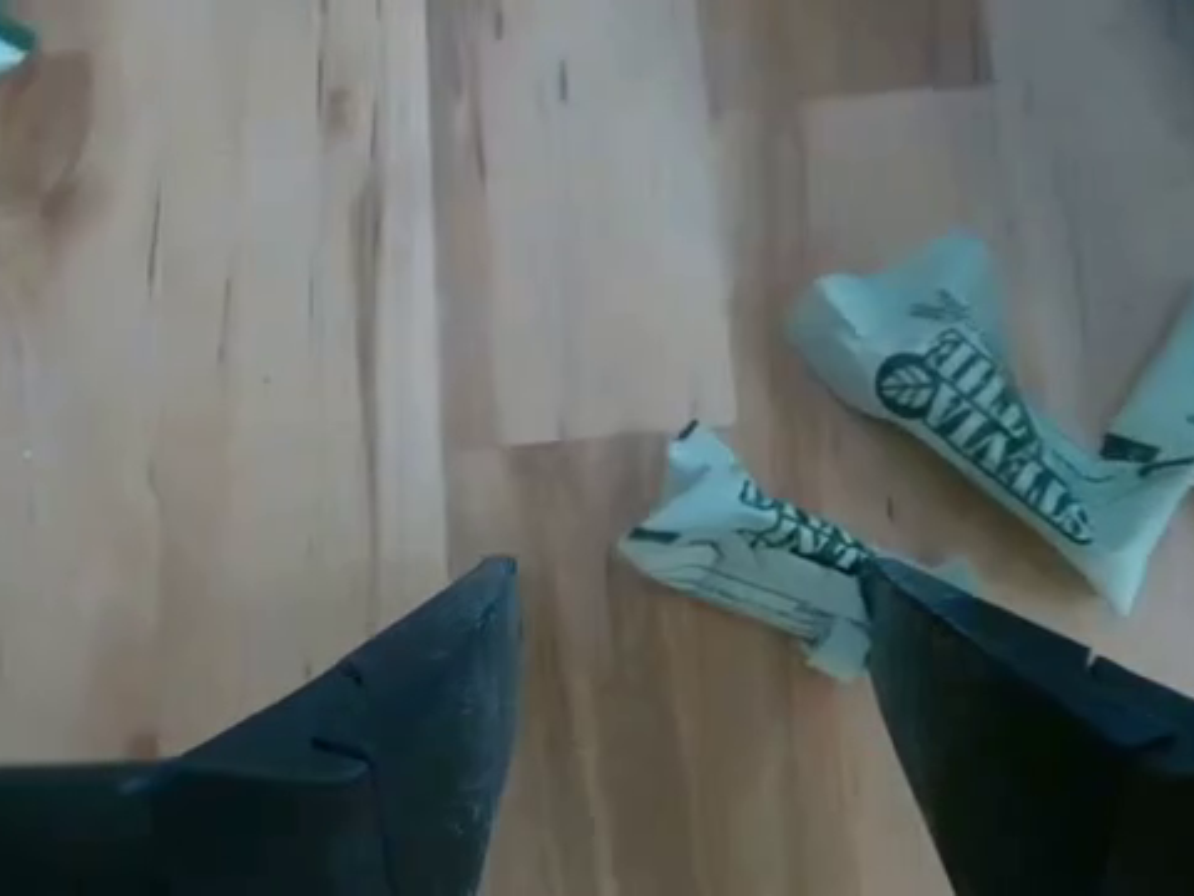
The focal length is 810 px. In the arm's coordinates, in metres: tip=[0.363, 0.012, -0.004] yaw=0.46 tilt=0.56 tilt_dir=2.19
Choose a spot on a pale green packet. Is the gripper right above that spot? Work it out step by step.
Pale green packet: at (732, 546)
Where the gripper would land: (706, 588)
Error right in the image ~ 0.004 m
Error up in the image ~ 0.005 m
Image right, in the arm's axes = (cos(yaw), sin(yaw)) = (cos(0.46), sin(0.46)) = (0.896, 0.444)
Image up, in the arm's axes = (-sin(yaw), cos(yaw)) = (-0.444, 0.896)
Move = error right * image right + error up * image up = 0.004 * (0.896, 0.444) + 0.005 * (-0.444, 0.896) = (0.001, 0.006) m
Target = tip + move = (0.363, 0.012) + (0.001, 0.006) = (0.364, 0.018) m
Length of the move = sqrt(0.001**2 + 0.006**2) = 0.006 m
Lined up (within 0.02 m)? 0.006 < 0.02, so yes
